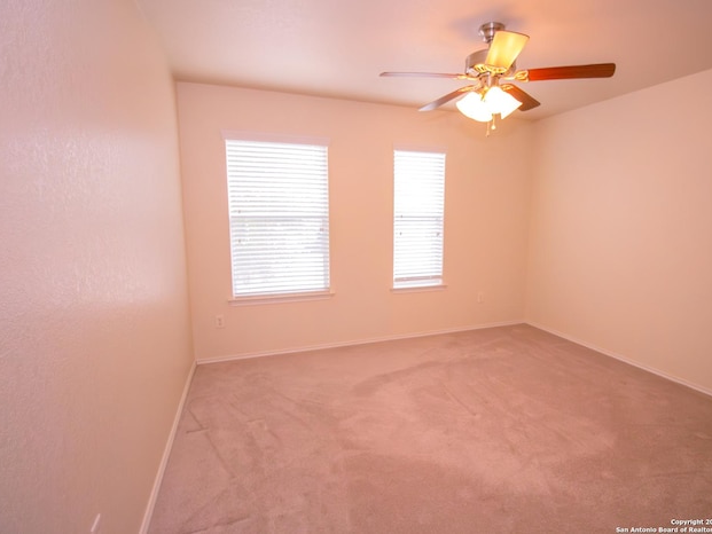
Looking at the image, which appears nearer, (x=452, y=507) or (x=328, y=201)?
(x=452, y=507)

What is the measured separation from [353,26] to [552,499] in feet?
9.69

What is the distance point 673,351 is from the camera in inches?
119

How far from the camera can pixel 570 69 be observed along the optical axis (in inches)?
74.1

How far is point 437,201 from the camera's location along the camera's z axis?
4037 mm

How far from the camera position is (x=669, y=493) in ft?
5.81

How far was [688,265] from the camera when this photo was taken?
9.53 feet

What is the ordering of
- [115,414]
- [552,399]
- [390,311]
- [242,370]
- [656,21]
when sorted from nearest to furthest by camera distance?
[115,414] → [656,21] → [552,399] → [242,370] → [390,311]

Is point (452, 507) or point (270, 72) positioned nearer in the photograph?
point (452, 507)

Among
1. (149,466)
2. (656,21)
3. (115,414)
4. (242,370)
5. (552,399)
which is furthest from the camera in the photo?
(242,370)

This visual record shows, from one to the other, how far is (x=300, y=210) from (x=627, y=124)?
334 cm

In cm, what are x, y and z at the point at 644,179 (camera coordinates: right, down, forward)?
(274, -83, 319)

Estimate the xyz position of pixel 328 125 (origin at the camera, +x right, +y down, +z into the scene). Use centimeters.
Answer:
(-28, -146, 346)

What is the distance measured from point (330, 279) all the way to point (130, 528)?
8.43 ft

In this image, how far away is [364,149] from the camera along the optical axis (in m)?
3.62

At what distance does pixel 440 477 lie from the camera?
189 cm

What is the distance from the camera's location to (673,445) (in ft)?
7.04

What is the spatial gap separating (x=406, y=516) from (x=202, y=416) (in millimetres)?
1598

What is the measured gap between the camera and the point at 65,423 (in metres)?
0.95

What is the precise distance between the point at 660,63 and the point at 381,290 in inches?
121

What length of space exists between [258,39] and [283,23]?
28 centimetres

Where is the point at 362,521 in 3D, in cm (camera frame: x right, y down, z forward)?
(3, 122, 162)

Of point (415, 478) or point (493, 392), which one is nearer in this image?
point (415, 478)
